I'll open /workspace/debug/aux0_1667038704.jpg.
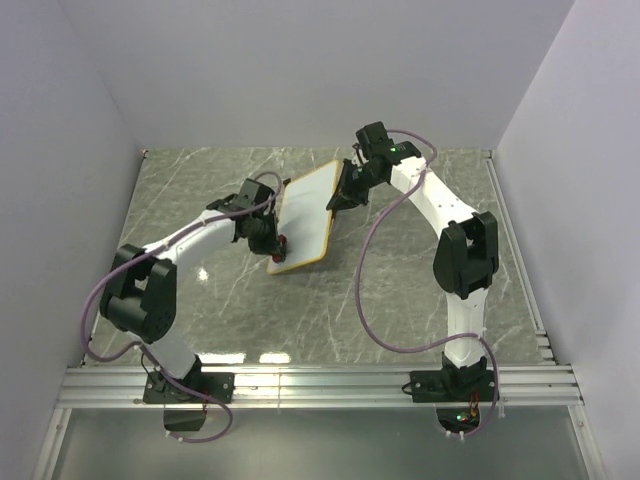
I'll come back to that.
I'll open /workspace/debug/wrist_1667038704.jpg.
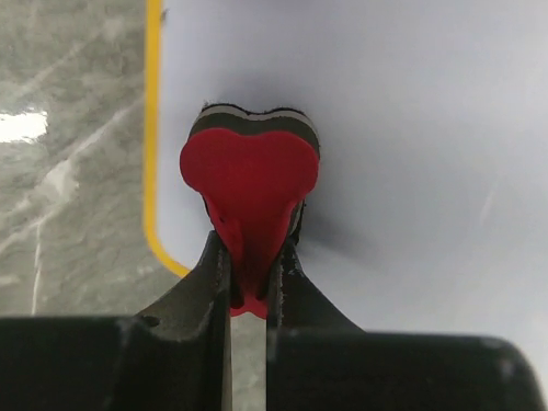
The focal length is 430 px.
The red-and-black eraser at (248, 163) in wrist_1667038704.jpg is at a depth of 11.0 cm.
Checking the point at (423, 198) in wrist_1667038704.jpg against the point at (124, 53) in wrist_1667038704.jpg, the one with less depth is the point at (423, 198) in wrist_1667038704.jpg.
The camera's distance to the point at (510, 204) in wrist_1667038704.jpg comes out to 13.3 cm.
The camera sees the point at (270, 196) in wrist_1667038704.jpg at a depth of 11.3 cm.
